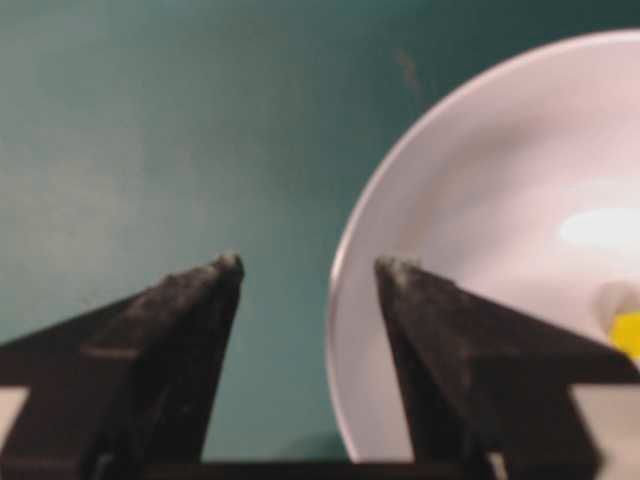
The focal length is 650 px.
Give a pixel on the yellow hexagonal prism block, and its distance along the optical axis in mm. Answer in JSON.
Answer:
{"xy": [628, 335], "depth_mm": 207}

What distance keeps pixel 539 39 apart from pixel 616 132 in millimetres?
50

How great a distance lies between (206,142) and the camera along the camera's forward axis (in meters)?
0.256

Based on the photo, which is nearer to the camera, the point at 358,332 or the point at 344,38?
the point at 358,332

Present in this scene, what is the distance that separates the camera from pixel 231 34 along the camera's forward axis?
25.6 cm

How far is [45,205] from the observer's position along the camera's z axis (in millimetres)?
269

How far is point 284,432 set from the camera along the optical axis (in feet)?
0.808

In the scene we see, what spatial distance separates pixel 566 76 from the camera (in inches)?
7.28

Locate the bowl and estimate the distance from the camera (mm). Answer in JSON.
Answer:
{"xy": [480, 180], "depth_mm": 215}

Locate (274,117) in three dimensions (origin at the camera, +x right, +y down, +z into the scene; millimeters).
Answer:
(-16, -51, 251)

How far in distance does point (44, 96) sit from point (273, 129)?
0.329ft

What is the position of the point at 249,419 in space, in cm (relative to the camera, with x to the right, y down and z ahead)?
(-2.6, 6.5, 24.9)

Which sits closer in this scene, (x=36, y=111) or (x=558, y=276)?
(x=558, y=276)

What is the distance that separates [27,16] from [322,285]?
17.0 cm

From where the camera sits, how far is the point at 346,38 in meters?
0.247

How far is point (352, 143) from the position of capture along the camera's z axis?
0.245 metres

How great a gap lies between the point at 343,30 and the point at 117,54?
93mm

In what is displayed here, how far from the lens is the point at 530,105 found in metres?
0.194
